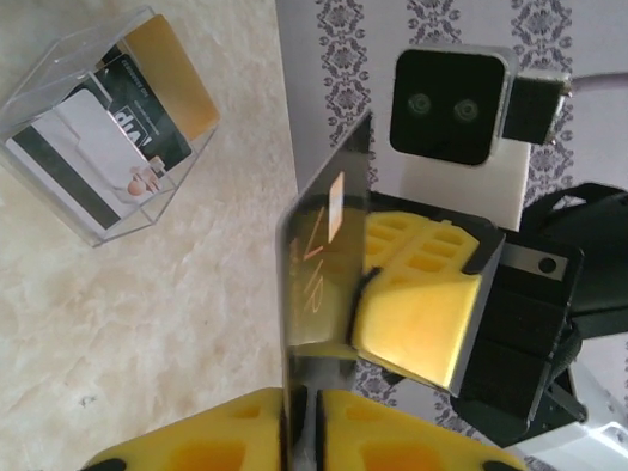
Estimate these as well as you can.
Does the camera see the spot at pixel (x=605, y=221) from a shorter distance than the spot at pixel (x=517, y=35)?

Yes.

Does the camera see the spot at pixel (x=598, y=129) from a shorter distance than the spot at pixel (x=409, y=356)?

No.

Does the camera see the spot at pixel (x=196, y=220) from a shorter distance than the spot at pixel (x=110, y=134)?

No.

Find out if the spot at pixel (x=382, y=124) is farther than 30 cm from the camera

Yes.

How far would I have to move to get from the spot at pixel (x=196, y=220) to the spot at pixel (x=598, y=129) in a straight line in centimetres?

About 52.6 cm.

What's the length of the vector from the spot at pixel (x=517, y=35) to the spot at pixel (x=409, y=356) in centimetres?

About 62.9 cm.

